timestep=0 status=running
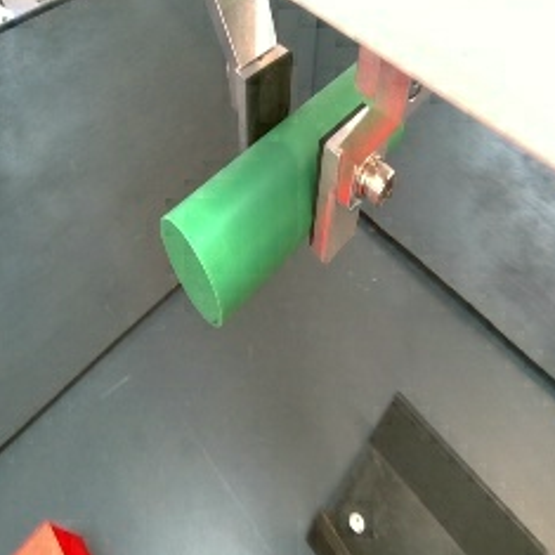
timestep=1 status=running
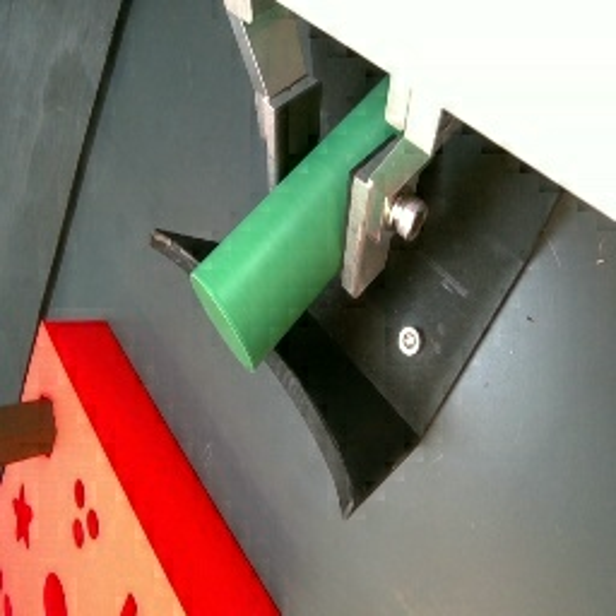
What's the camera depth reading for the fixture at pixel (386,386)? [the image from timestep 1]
177 millimeters
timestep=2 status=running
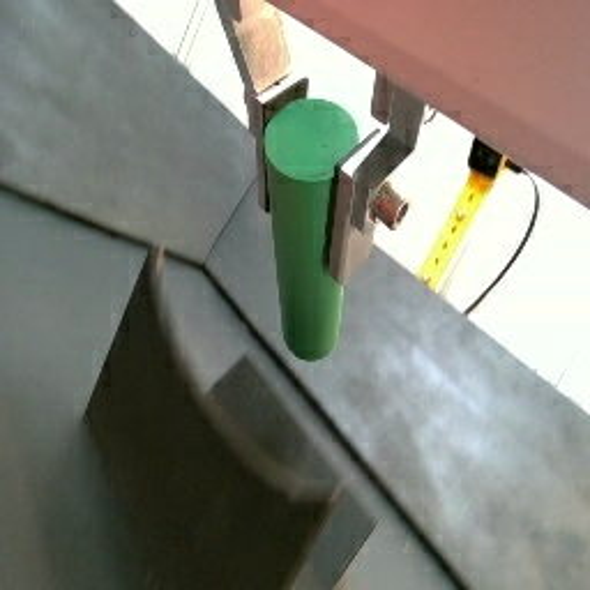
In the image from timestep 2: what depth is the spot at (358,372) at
380 millimeters
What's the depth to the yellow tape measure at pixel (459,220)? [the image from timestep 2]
499 millimeters
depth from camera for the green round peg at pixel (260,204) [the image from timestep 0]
127 millimeters
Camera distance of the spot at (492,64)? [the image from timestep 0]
61 millimeters
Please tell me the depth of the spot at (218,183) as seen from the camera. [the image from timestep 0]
128 millimeters
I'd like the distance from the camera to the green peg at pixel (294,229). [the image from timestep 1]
130 millimeters
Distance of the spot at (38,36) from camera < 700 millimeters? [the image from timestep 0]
Yes
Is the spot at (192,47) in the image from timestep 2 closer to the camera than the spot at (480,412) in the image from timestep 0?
No
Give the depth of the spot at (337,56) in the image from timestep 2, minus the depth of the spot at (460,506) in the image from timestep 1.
515 millimeters
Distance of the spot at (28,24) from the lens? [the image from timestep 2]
325 millimeters
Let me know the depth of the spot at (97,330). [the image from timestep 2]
242 millimeters
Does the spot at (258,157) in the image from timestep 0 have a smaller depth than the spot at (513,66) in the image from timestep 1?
No
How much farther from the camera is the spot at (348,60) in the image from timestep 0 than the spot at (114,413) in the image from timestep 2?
247 millimeters
